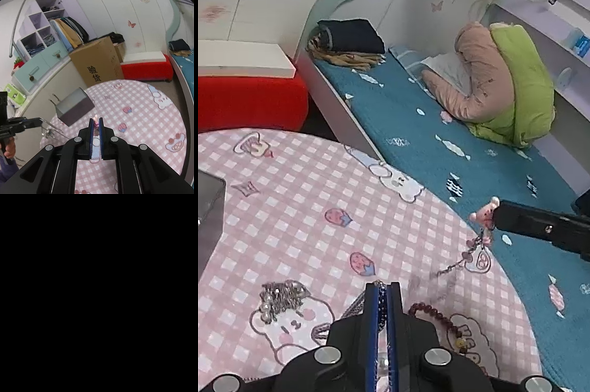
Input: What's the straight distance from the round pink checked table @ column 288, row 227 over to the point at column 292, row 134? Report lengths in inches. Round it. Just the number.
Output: 7
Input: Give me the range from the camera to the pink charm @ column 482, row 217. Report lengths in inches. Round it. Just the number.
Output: 9
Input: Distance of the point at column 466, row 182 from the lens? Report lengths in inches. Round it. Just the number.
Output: 46
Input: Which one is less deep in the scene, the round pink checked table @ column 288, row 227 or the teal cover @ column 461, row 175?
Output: round pink checked table
